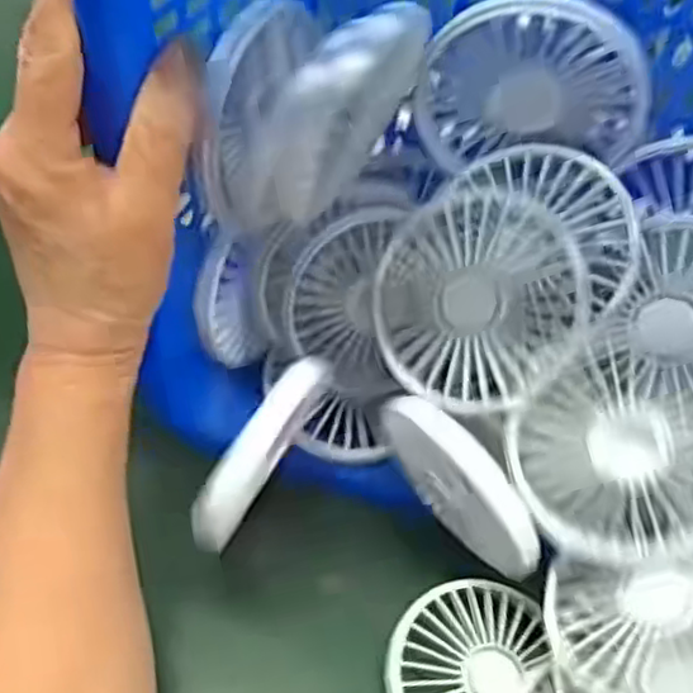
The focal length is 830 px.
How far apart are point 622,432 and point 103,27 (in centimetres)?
23.0

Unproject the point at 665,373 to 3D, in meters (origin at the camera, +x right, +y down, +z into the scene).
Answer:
(0.122, 0.010, 0.323)

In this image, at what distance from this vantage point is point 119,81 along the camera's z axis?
0.276 m

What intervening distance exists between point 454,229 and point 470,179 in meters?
0.029

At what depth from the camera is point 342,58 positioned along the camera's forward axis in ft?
0.953

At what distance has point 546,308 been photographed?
0.334 meters

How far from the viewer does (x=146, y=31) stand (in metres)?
0.272

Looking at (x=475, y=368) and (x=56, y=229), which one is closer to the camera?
(x=56, y=229)

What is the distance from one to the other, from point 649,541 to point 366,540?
0.137 meters

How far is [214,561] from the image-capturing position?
39.4 centimetres

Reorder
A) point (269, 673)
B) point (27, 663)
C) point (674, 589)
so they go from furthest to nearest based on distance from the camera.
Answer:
point (269, 673), point (674, 589), point (27, 663)

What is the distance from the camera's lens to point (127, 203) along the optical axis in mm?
281

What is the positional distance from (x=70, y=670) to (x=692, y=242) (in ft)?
0.916

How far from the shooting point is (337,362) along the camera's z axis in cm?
40.5

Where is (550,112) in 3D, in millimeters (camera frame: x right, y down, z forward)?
(81, -93, 344)

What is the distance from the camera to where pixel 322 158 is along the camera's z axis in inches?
11.79

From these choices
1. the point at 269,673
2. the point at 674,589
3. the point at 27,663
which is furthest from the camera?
the point at 269,673

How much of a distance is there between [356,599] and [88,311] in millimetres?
192

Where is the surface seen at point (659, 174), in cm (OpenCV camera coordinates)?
(12.6, -6.9, 34.7)

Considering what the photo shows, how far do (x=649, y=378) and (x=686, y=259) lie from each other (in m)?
0.051

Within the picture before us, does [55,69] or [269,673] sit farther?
[269,673]

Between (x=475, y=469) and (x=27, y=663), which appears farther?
(x=475, y=469)

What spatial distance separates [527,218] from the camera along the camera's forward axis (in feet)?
1.098
